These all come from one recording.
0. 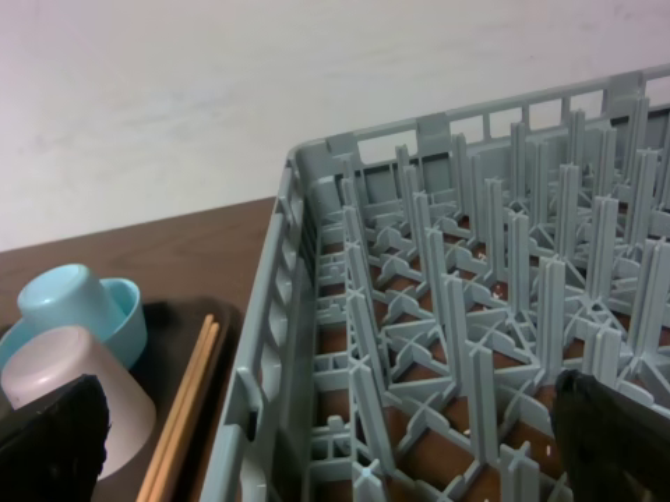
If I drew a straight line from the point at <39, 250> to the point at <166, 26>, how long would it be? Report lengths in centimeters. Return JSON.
{"value_cm": 37.8}
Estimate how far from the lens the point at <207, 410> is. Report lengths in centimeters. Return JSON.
{"value_cm": 32.4}
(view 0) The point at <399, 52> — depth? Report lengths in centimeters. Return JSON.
{"value_cm": 52.6}
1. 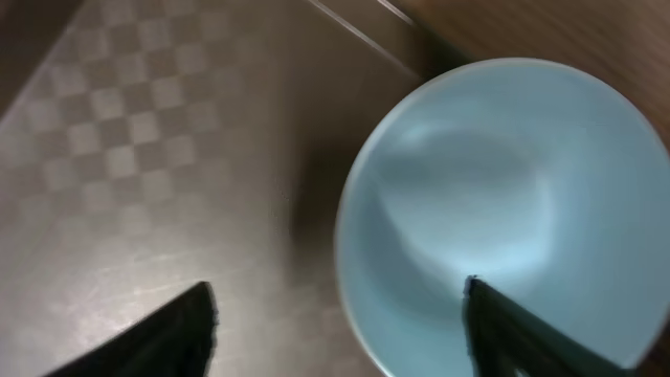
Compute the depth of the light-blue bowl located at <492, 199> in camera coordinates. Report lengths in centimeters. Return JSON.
{"value_cm": 15.5}
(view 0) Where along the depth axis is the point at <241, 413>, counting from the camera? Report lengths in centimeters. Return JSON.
{"value_cm": 19.5}
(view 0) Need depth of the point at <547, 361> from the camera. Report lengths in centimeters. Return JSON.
{"value_cm": 27.4}
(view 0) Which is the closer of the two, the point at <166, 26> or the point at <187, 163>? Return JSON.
{"value": "point at <166, 26>"}
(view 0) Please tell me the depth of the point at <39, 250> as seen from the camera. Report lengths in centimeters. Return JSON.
{"value_cm": 64.9}
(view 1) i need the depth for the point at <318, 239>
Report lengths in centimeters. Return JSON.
{"value_cm": 15.5}
